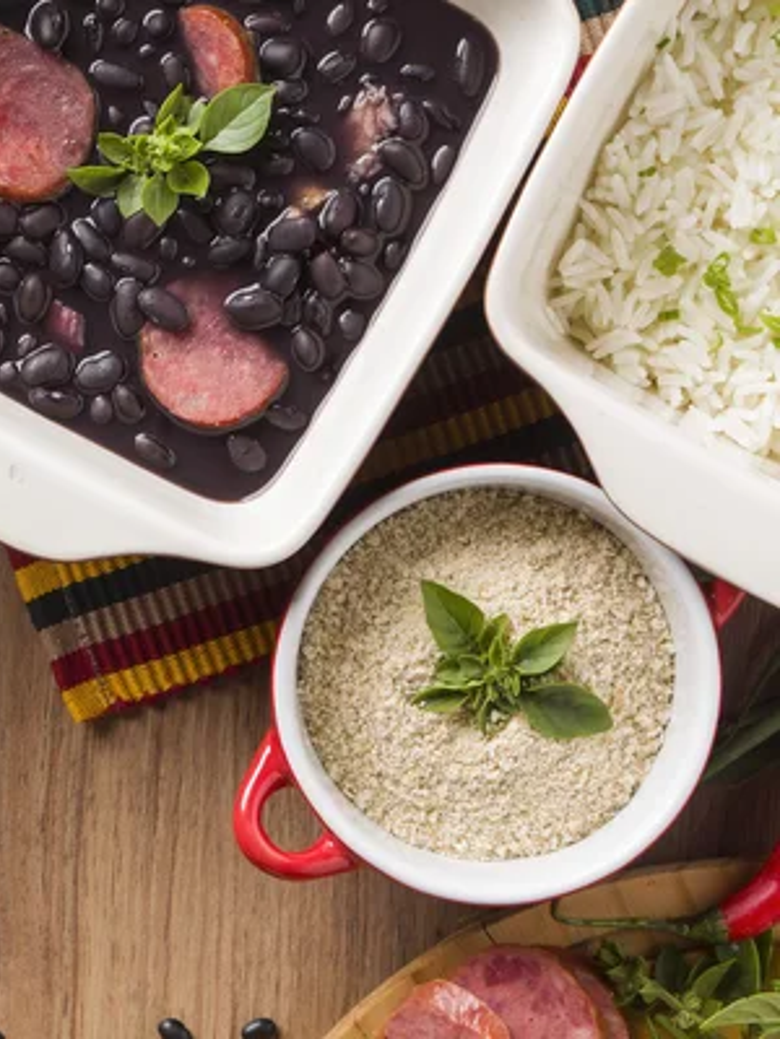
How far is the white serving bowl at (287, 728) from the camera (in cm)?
81.0
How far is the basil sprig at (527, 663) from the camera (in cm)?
80.0
